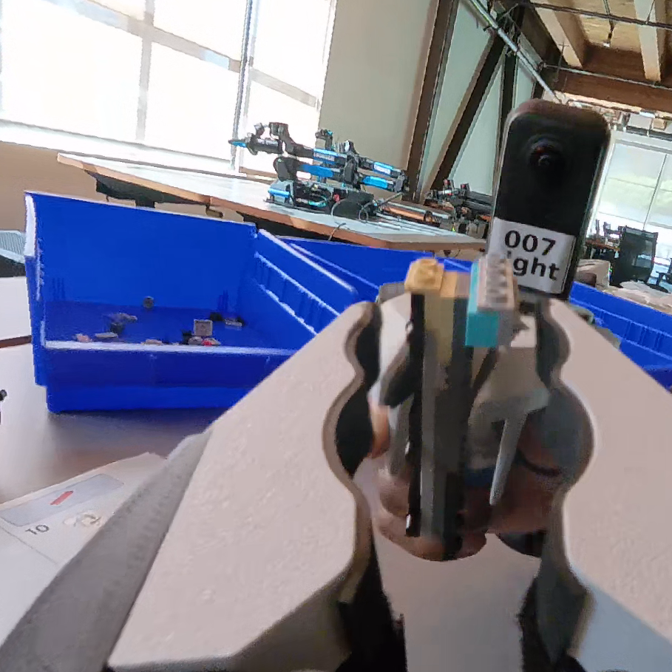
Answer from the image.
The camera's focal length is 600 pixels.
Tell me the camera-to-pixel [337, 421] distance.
0.10 m

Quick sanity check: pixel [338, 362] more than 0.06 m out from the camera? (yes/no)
Yes

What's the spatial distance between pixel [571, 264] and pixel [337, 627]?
0.23 m

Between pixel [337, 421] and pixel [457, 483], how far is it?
0.06 m

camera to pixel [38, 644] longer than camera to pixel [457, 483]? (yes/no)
No

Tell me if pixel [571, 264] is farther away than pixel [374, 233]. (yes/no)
No

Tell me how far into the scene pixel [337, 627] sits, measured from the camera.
0.07 m

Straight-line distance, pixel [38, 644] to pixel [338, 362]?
0.06 m

